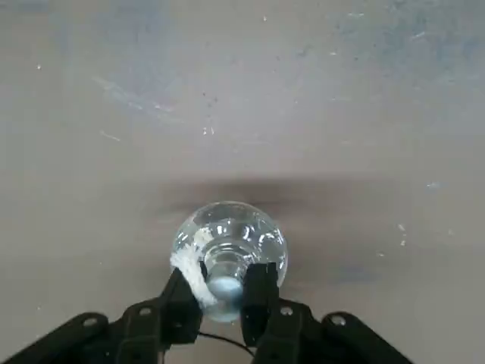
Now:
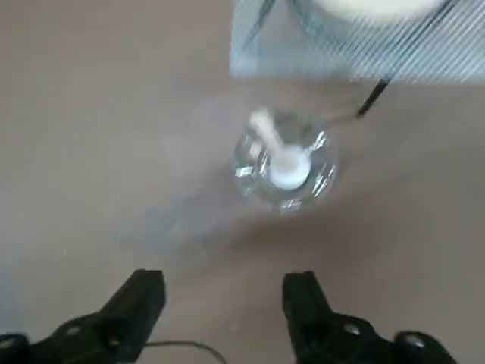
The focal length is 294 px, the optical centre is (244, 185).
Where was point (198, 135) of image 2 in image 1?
out of view
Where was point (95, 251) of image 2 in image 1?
[308, 29]
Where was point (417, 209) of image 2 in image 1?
out of view
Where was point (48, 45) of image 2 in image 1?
out of view
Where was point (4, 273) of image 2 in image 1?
[171, 17]
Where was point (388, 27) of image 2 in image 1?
out of view
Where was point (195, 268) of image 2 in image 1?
[422, 94]
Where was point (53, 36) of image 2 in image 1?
out of view
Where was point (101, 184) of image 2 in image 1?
out of view
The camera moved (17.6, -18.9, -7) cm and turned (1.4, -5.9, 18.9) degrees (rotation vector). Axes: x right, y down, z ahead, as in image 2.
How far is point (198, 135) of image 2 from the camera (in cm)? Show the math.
In image 1: out of view, so can't triangulate
Estimated depth: about 26.7 cm
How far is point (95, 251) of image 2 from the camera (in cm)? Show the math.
In image 1: (308, 29)
Lens distortion: small
Without the rotation = (308, 29) rotated by (-1.4, 5.9, -18.9) degrees = (285, 18)
Parallax in y = 18 - 251 = -233 px
Pixels from centre = 18 - 185 = -167 px
Depth = (focal length * move down - pixels from centre * move ahead) / parallax = (294 * (-18.9) - (-167) * (-7)) / (-233) = (-5556.6 - 1169) / (-233) = -6725.6 / (-233) = 28.9 cm
